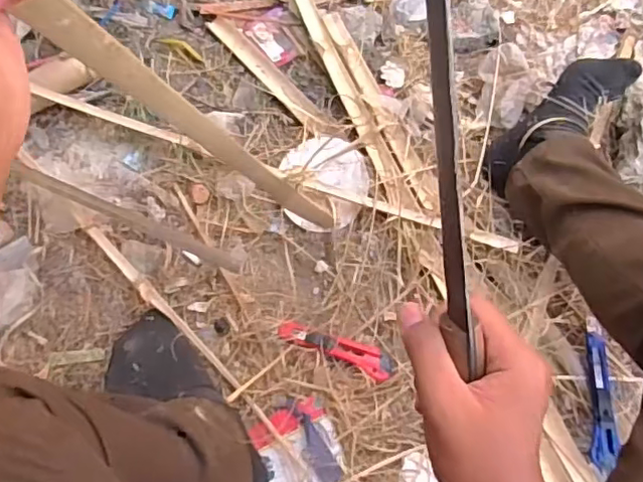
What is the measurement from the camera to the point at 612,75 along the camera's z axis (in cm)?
71.6

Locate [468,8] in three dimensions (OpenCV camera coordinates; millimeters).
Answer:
(230, -363, 876)

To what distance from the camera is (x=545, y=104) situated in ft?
2.476

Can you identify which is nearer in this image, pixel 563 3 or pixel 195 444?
pixel 195 444

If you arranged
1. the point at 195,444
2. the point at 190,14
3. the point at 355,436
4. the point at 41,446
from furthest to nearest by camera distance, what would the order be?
the point at 190,14, the point at 355,436, the point at 195,444, the point at 41,446

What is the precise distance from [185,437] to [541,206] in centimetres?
44.8

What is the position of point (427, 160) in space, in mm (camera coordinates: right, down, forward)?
(145, -111, 791)

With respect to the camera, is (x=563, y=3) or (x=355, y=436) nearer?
(x=355, y=436)

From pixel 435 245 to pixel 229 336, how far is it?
271mm

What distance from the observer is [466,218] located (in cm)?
76.8

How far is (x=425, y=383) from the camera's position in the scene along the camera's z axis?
0.333 m

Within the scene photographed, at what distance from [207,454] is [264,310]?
8.99 inches

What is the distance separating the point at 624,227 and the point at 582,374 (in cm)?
20.8

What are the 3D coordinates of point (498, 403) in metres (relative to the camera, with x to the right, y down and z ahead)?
(0.096, 0.085, 0.328)

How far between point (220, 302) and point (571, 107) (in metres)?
0.504

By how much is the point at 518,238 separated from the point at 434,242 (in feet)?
0.349

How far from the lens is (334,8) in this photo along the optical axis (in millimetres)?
867

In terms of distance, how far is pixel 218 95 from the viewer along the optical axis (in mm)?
835

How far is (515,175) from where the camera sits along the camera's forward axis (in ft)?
2.412

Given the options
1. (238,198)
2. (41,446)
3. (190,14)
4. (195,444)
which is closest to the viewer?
(41,446)

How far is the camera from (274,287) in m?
0.777

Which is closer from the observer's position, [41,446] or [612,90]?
[41,446]

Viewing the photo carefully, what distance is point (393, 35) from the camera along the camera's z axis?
2.847 ft
